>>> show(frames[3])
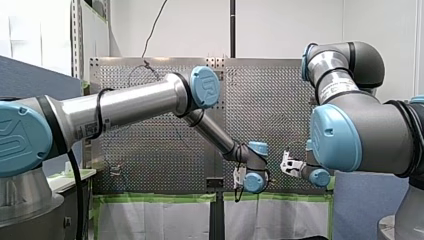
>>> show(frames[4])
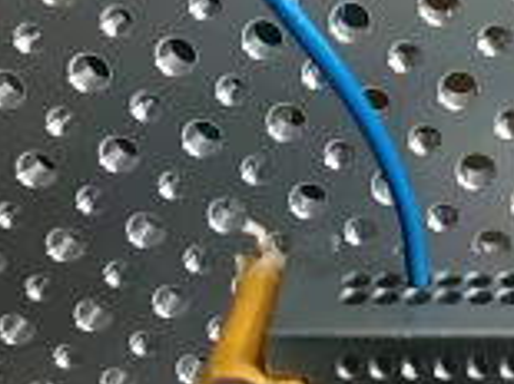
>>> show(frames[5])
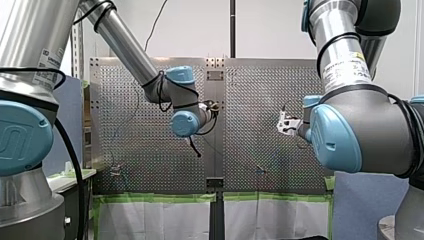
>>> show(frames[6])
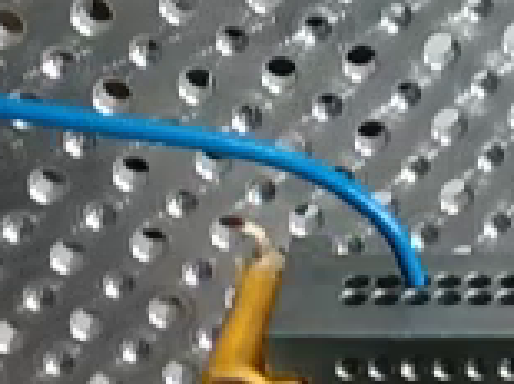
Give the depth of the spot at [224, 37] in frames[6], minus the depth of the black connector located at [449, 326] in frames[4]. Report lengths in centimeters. 13.6 cm
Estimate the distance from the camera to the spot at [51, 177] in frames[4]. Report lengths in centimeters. about 24.9 cm
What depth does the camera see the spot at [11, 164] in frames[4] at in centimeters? about 24.7 cm
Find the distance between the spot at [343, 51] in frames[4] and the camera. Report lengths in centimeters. about 22.0 cm
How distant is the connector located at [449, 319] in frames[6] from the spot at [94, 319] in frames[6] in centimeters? about 17.8 cm
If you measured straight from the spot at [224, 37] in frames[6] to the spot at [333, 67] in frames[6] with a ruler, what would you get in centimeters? about 2.7 cm
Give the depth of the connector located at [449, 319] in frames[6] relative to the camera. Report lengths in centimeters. about 11.3 cm
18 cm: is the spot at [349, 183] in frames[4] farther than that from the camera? yes
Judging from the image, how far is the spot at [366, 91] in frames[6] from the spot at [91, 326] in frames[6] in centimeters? about 9.8 cm
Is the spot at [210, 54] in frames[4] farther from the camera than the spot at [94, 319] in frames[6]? no
